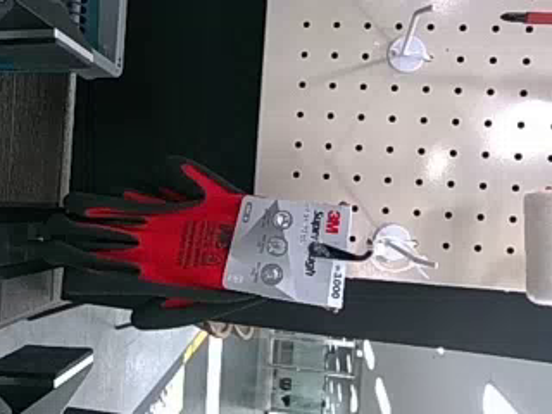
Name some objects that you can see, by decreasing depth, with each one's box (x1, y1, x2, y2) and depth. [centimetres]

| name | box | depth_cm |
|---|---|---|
| white pegboard hook | [388, 5, 433, 72] | 34.7 |
| red and black glove | [48, 157, 243, 290] | 28.6 |

